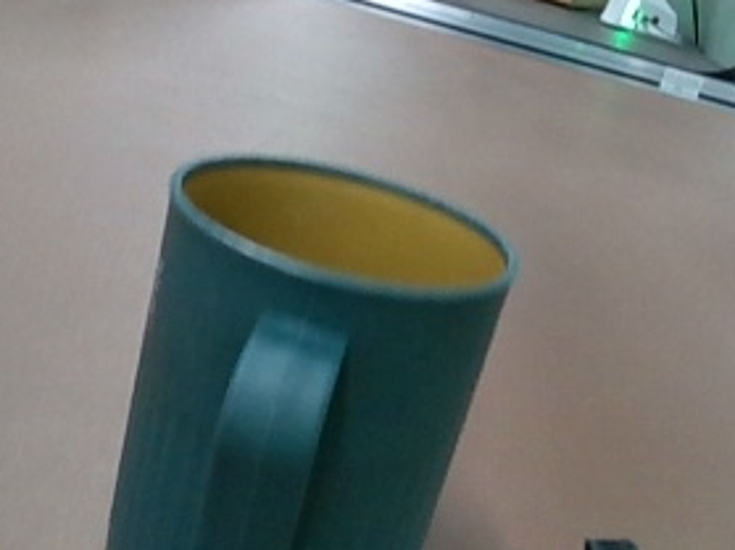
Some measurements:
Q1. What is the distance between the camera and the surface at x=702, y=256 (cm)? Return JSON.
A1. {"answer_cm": 67.0}

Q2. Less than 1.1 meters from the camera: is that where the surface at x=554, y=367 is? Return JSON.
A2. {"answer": true}

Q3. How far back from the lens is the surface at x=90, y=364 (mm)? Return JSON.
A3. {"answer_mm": 334}

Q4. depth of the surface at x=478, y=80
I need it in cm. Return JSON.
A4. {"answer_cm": 111.9}

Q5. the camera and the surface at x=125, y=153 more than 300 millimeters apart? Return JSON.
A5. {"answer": true}

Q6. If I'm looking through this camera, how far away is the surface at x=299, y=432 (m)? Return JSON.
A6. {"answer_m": 0.191}

